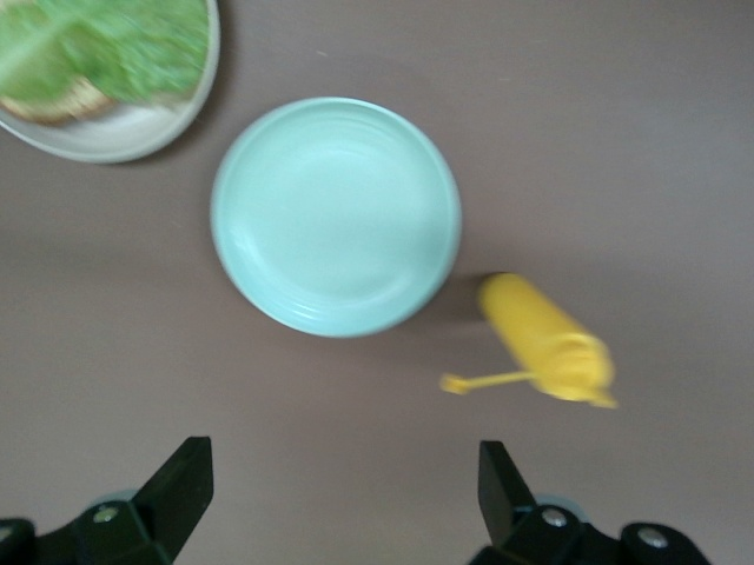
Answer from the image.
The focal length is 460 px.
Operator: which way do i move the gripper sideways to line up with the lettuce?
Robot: Left.
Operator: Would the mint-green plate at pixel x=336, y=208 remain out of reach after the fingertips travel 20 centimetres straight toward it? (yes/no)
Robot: Yes.
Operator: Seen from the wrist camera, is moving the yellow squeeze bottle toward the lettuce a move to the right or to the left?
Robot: Left.
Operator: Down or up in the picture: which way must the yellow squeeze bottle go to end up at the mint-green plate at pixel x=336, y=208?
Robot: Up.
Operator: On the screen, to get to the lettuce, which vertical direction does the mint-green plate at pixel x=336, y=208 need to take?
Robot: Up.
